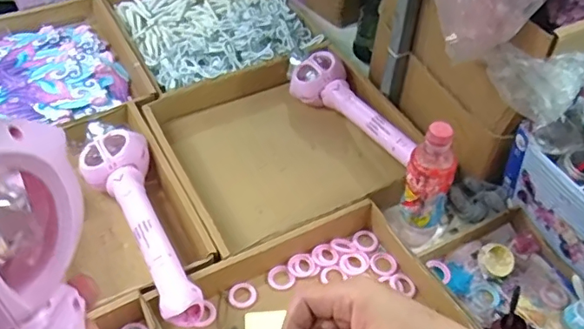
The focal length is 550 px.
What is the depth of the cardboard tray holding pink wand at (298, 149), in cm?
91.3
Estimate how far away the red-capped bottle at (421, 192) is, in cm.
74.7
